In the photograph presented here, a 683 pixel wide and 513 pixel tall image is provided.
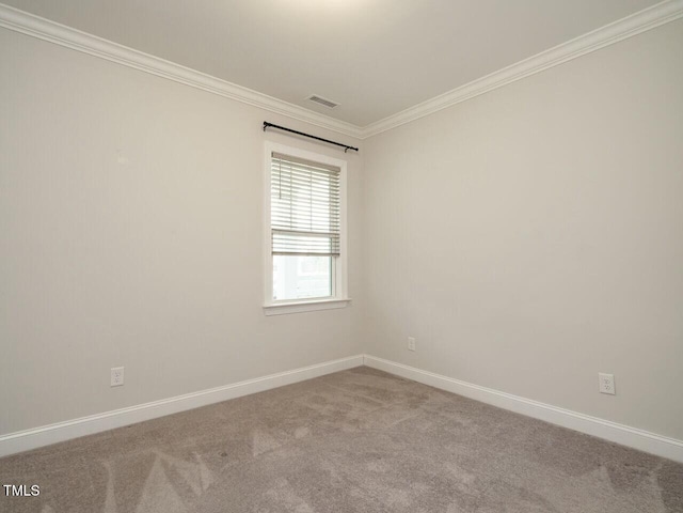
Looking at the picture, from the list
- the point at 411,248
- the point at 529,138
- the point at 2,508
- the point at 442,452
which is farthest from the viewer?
the point at 411,248

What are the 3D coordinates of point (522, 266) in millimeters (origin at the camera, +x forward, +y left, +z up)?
(2924, -1423, -80)

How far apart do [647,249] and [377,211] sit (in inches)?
95.5

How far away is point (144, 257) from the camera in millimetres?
2799

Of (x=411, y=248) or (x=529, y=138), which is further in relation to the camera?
(x=411, y=248)

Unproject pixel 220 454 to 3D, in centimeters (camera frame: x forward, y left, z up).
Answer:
(226, 73, -120)

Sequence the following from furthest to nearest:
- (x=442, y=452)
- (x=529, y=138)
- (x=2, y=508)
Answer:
(x=529, y=138) → (x=442, y=452) → (x=2, y=508)

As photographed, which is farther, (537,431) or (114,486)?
(537,431)

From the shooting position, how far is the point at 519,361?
293 cm

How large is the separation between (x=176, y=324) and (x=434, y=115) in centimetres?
298

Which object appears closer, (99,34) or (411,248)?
(99,34)

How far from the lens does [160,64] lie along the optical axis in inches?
112

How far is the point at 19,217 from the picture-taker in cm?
235

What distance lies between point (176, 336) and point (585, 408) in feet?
9.97

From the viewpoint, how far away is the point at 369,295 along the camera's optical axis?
4258mm

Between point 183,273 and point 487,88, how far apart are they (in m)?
2.95

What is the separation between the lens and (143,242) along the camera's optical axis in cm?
280

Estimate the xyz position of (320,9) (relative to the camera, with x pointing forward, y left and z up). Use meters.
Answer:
(2.30, 0.13, 1.53)

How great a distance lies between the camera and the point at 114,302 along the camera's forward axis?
8.72 feet

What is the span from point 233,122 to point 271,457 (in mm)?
2679

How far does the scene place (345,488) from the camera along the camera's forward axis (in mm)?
1927

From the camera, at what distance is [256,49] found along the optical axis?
8.92 feet

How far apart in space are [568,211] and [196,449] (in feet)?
9.78
